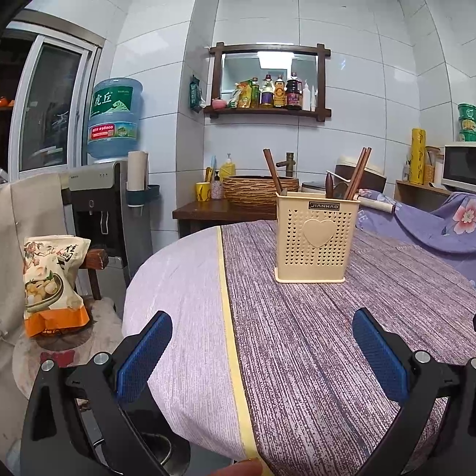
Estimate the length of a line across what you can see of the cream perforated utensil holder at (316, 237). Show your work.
Real size ≈ 13.4 cm
Opposite edges: (276, 236), (352, 239)
Size in the image = √((352 - 276)² + (239 - 236)²) = 76 px
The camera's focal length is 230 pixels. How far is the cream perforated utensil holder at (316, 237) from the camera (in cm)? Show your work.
Depth = focal length · real size / size in the image = 230 · 13.4 / 76 = 40.6 cm
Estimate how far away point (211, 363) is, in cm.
22.0
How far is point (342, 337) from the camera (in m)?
0.266
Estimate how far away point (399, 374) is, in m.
0.060
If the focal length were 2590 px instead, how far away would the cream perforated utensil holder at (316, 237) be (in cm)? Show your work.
Depth = focal length · real size / size in the image = 2590 · 13.4 / 76 = 456.7 cm
